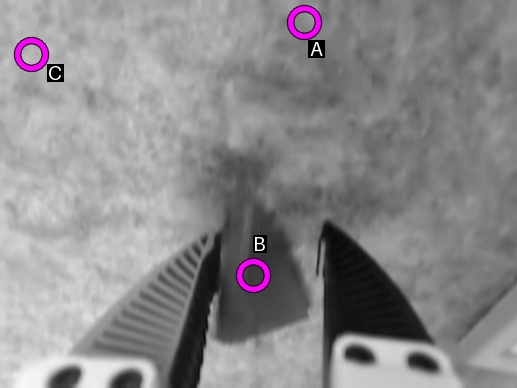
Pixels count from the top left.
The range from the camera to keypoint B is 12 cm.
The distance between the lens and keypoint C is 9 cm.
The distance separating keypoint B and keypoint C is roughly 9 cm.
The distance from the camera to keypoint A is 8 cm.
